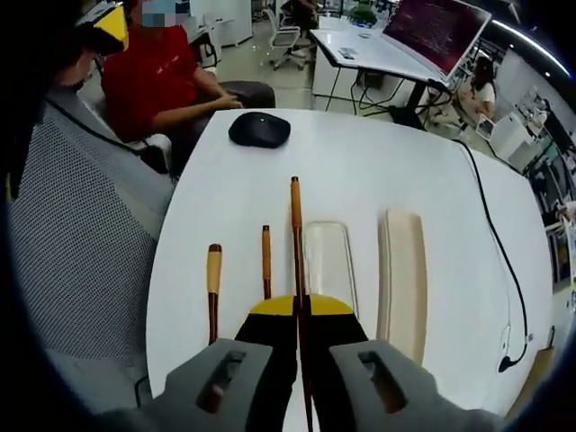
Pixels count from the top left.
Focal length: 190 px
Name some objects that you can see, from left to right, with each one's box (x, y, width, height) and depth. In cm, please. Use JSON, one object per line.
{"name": "white desk", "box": [147, 110, 405, 304], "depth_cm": 25.7}
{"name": "black computer mouse", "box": [229, 112, 62, 36], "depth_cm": 25.6}
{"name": "beige plastic case", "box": [303, 221, 56, 96], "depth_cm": 20.1}
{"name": "beige plastic case", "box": [376, 209, 52, 155], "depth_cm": 16.8}

